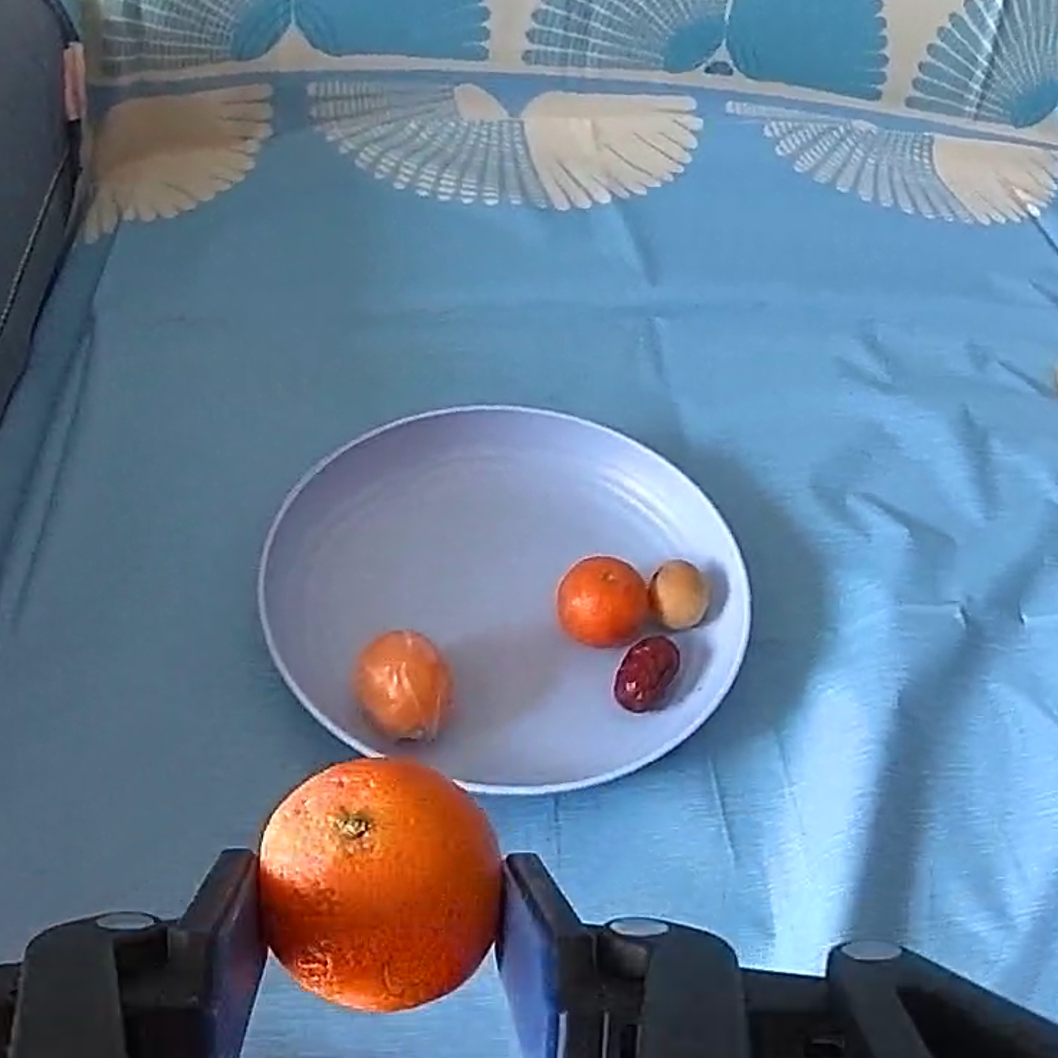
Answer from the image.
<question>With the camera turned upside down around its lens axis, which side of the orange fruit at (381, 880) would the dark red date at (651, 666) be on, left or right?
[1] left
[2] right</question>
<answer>[1]</answer>
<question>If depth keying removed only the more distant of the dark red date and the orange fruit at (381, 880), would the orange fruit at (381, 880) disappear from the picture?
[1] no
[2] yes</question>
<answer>[1]</answer>
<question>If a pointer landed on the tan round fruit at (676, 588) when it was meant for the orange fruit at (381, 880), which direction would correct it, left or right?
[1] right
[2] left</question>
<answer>[2]</answer>
